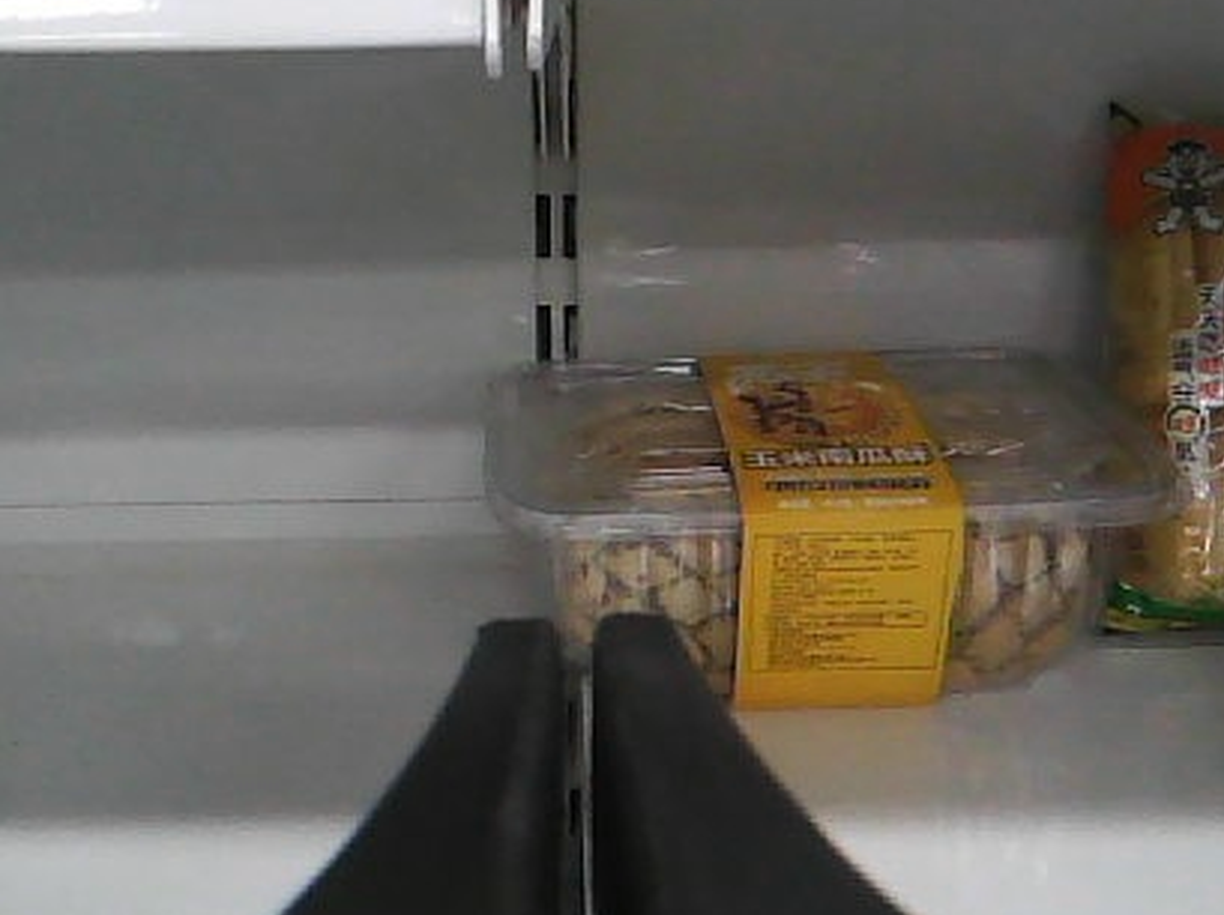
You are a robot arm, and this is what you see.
Q: Is the yellow label's width under 0.03 metres?
A: no
Q: Tell me the distance between the camera and the yellow label. Use metres. Digits only.
A: 0.487
